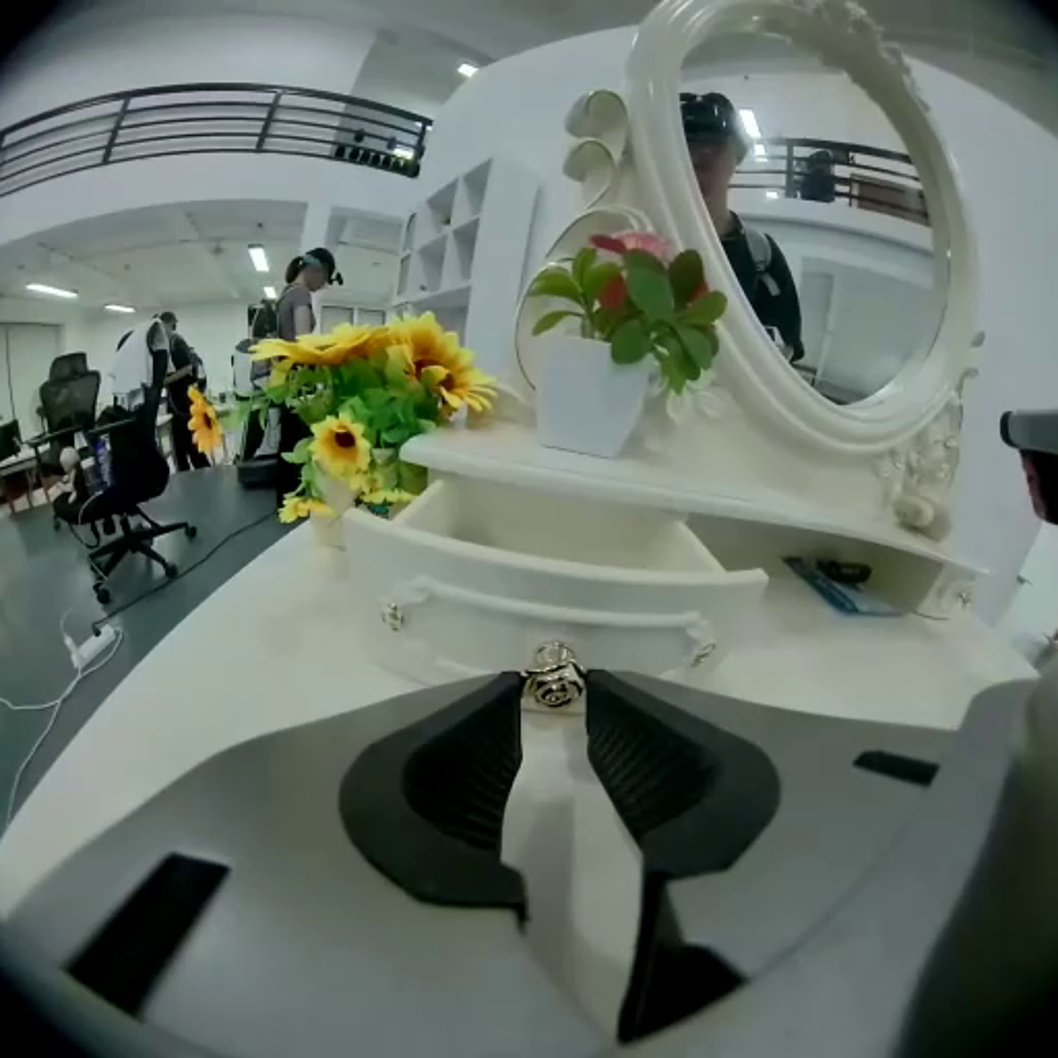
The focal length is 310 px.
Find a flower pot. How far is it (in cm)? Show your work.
Location: (592, 395)
Edge pixels: (538, 386), (643, 408)
Size in the image = √((643 - 538)² + (408 - 386)²) = 107 px
True size ≈ 6.5 cm
Depth = focal length · true size / size in the image = 310 · 6.5 / 107 = 18.8 cm
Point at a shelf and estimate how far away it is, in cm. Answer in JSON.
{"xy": [718, 488], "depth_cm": 19.0}
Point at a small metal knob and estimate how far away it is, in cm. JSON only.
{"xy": [554, 680], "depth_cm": 10.7}
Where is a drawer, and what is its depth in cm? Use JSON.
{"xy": [511, 606], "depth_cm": 10.6}
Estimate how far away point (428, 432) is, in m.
0.181
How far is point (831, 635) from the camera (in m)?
0.211
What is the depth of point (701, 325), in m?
0.153
